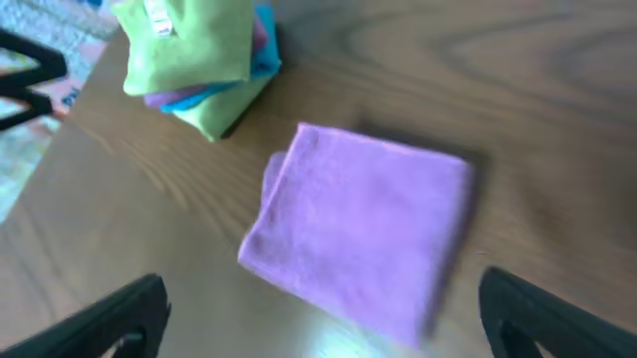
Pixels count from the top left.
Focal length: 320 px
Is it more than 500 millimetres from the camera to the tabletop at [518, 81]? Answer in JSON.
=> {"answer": false}
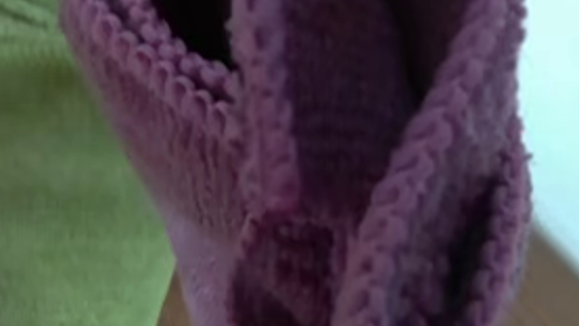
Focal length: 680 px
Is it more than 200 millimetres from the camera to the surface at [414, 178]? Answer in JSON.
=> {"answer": false}
